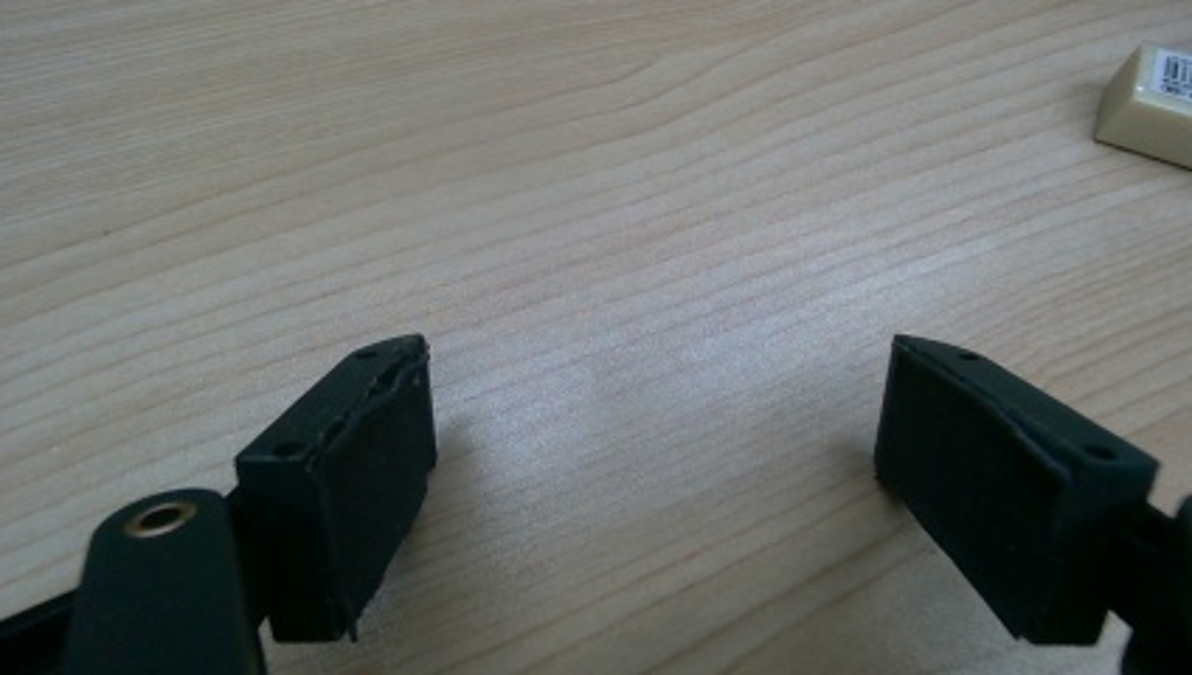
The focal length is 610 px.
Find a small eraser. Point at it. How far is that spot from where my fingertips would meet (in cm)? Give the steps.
Where the fingertips would meet: at (648, 378), depth: about 11.4 cm
Small eraser: at (1154, 99), depth: about 12.9 cm
Ahead = object depth - fingertip depth = 12.9 - 11.4 = 1.5 cm
Right of the fingertips: about 10.9 cm
Down from the fingertips: about -5.8 cm
Distance = sqrt(ahead^2 + right^2 + down^2) = sqrt(1.5^2 + 10.9^2 + (-5.8)^2) = 12.4 cm
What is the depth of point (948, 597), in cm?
9.3
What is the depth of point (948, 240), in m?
0.126
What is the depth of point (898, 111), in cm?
14.5
